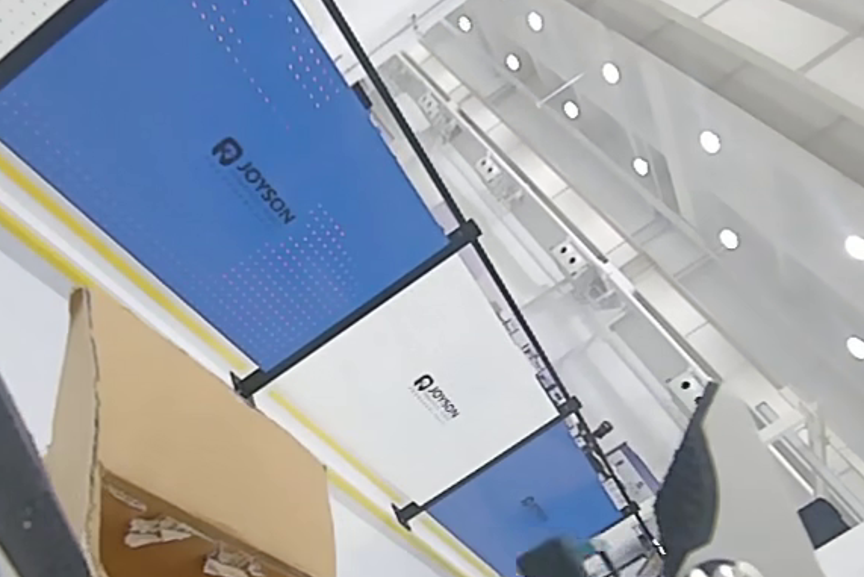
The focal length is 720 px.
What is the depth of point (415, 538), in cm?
399.2
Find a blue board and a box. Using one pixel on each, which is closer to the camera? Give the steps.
Blue board: pixel (195, 121), depth ≈ 223.0 cm
Box: pixel (203, 515), depth ≈ 50.2 cm
Comparison: 50.2 < 223.0
Closer to the camera: box
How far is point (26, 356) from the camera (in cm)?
180.2
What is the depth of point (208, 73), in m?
2.145
